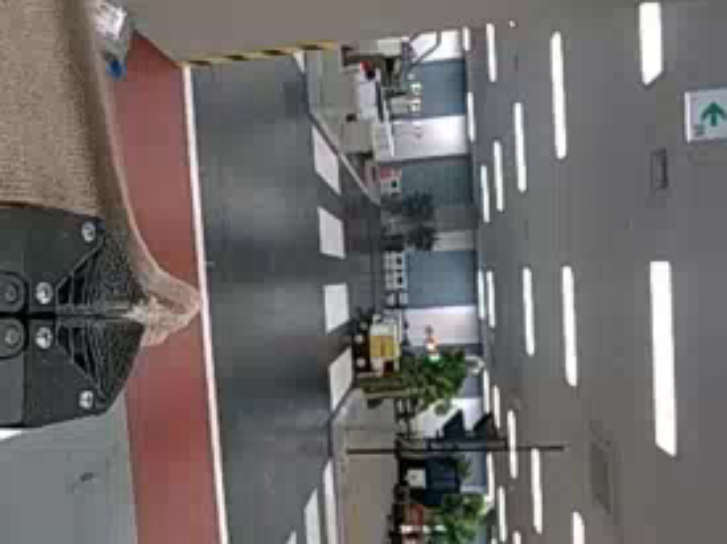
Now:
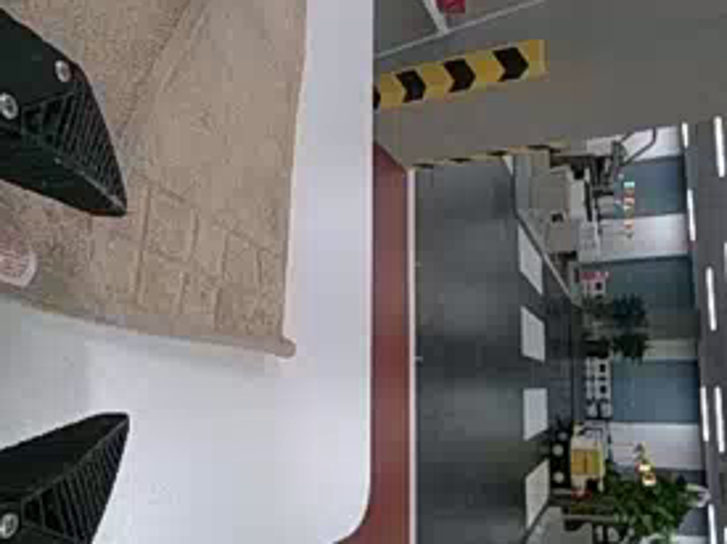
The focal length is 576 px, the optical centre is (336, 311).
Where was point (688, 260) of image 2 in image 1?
[468, 158]
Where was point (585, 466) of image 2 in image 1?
[382, 350]
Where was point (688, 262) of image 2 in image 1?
[468, 161]
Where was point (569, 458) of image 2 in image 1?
[369, 344]
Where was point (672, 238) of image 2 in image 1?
[456, 139]
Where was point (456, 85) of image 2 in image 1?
out of view
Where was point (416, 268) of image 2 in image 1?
[201, 172]
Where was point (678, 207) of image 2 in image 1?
[460, 108]
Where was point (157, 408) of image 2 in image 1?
out of view
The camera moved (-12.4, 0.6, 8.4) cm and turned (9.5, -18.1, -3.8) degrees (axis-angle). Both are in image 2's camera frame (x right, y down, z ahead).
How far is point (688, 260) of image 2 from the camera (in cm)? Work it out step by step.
In image 1: (468, 158)
Lens distortion: small
Without the rotation = (468, 158) rotated by (-9.5, 18.1, 3.8) degrees = (683, 260)
Shift in x = 683 - 688 = -5 px, too small to triangulate
Estimated depth ≈ 1268.9 cm
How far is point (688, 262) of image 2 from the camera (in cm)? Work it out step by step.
In image 1: (468, 161)
Lens distortion: small
Without the rotation = (468, 161) rotated by (-9.5, 18.1, 3.8) degrees = (683, 263)
Shift in x = 683 - 688 = -5 px, too small to triangulate
Estimated depth ≈ 1269.7 cm
